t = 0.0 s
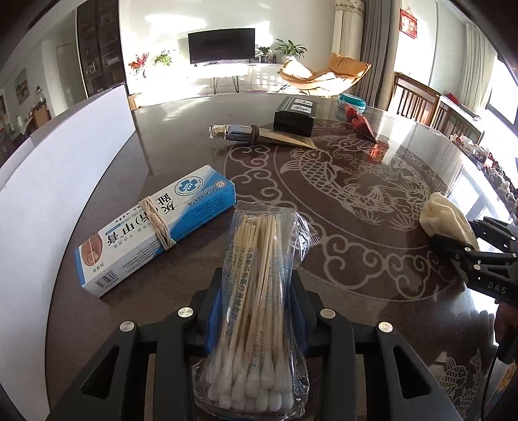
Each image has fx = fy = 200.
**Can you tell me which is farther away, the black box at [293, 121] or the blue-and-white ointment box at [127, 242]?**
It would be the black box.

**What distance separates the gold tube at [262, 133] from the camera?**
23.2 cm from the camera.

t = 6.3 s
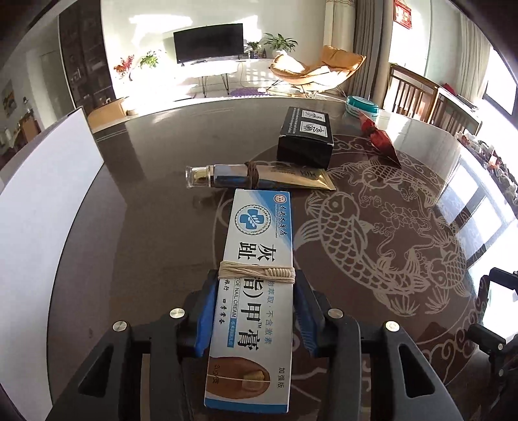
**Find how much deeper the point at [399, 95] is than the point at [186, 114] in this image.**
The point at [399, 95] is farther by 112.0 cm.

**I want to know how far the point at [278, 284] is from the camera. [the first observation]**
Somewhere near 10.4 cm.

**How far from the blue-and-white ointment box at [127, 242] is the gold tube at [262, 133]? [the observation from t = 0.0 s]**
That's roughly 19.7 cm.

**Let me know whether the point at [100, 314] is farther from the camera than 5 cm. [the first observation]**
yep

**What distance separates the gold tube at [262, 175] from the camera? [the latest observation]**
Approximately 17.3 cm.

